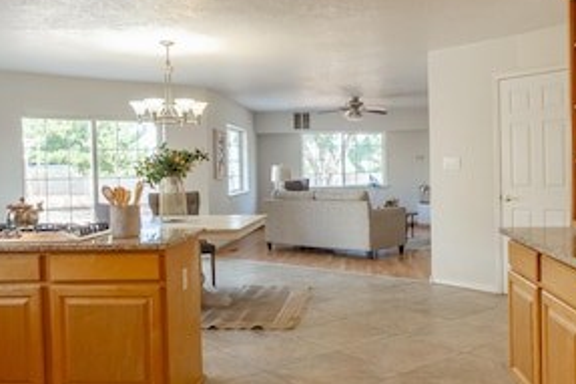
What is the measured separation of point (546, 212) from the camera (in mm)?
4908

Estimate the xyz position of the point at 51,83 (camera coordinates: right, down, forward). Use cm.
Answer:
(-289, -134, 720)

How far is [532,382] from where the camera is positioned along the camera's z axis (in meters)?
2.63

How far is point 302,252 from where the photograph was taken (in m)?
8.37

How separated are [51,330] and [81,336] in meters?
0.16

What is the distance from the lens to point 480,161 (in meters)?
5.42

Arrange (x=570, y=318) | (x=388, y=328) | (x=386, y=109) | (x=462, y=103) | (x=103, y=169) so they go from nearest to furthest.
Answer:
(x=570, y=318)
(x=388, y=328)
(x=462, y=103)
(x=103, y=169)
(x=386, y=109)

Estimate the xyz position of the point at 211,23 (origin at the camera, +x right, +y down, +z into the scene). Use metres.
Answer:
(-0.60, -1.35, 4.60)

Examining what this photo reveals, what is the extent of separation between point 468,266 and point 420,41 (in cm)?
222

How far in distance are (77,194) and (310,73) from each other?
335cm

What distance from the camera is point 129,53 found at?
5803 mm

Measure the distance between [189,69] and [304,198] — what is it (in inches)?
94.8

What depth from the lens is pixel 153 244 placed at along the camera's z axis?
2.89 m

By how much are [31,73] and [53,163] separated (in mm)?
1124

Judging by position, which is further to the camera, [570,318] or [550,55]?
[550,55]

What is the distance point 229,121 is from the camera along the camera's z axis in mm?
10166

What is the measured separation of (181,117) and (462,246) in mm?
2997

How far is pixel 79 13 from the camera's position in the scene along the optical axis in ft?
14.1

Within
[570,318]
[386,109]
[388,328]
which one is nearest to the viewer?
[570,318]

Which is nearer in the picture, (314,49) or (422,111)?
(314,49)

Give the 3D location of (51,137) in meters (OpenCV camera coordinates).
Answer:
(-2.93, -0.69, 7.34)

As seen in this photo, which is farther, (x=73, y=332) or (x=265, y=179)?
(x=265, y=179)

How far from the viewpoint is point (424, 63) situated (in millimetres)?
6569
